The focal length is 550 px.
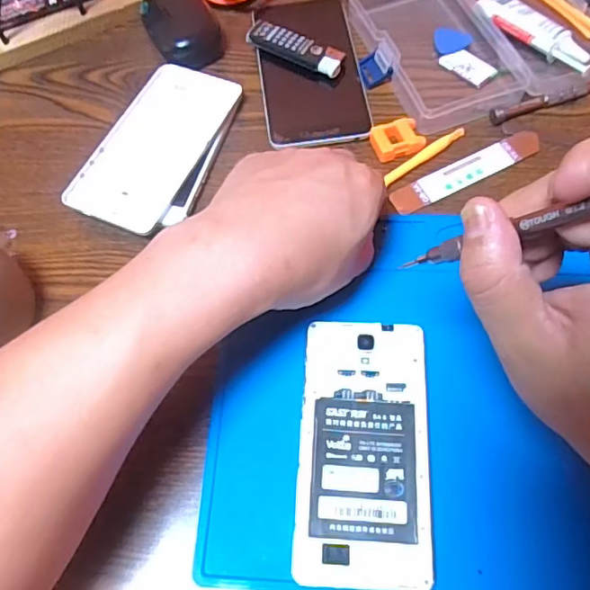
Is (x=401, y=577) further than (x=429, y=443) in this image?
No

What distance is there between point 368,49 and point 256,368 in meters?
0.272

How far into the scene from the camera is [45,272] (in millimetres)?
370

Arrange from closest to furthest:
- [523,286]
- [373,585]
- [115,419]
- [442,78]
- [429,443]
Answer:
[523,286] → [115,419] → [373,585] → [429,443] → [442,78]

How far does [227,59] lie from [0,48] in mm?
188

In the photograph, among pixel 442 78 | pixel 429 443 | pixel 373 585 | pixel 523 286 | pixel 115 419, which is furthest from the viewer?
pixel 442 78

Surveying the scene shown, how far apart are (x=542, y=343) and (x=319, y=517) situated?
15.3 cm

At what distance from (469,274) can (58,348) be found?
0.162 metres

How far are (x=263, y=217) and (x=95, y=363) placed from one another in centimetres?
10.0

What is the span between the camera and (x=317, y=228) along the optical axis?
0.267 metres

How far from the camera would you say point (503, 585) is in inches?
10.86

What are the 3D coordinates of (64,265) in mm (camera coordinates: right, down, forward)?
(-157, -20, 373)

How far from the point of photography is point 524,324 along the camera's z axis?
0.202 m

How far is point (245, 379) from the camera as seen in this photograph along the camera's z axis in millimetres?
328

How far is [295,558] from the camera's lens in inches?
11.06

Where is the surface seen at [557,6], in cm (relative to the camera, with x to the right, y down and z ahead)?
(21.1, -23.2, 44.1)

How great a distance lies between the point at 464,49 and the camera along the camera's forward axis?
435mm

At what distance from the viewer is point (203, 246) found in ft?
0.790

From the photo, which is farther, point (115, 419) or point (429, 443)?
point (429, 443)

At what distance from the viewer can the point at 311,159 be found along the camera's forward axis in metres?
0.298

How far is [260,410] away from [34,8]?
0.384m

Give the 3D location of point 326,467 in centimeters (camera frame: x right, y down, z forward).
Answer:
(1.7, 9.4, 29.8)

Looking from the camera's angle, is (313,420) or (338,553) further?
(313,420)
